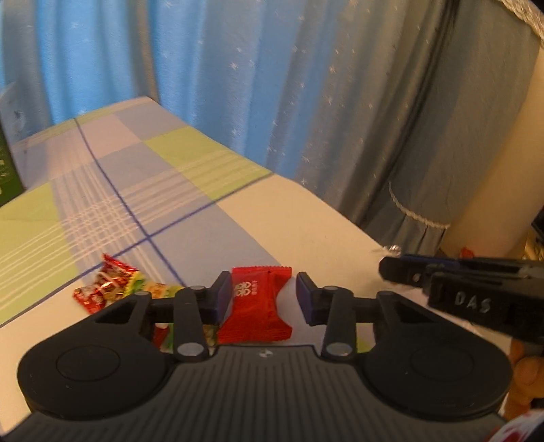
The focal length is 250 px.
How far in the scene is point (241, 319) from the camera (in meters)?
0.147

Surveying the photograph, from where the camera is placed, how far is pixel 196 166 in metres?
0.295

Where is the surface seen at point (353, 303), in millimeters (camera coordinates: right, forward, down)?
(35, 92, 35)

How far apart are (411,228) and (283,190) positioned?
3.132 ft

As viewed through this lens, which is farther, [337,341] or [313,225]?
[313,225]

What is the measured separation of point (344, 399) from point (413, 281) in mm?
123

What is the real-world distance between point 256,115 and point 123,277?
66.5 cm

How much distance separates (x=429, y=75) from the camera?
0.763 meters

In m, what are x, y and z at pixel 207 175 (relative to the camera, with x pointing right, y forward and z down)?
(-0.066, 0.285, -0.046)

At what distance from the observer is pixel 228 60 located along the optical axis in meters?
0.549

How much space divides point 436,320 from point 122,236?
0.234 meters

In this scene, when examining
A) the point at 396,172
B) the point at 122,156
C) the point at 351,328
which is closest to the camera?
the point at 351,328

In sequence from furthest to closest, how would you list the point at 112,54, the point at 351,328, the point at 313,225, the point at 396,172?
the point at 396,172
the point at 112,54
the point at 313,225
the point at 351,328

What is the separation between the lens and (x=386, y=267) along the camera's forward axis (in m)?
0.159

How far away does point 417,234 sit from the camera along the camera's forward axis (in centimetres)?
99.2

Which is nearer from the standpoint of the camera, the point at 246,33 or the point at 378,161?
the point at 246,33

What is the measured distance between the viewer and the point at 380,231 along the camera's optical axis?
1138 mm

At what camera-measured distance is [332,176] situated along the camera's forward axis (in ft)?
3.343

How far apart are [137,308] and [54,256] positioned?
0.176 m

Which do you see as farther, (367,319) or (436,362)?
(367,319)

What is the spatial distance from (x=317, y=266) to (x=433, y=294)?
11.8 cm

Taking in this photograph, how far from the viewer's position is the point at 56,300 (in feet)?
0.474

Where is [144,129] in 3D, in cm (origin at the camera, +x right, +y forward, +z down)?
(-19.2, 35.4, -13.6)
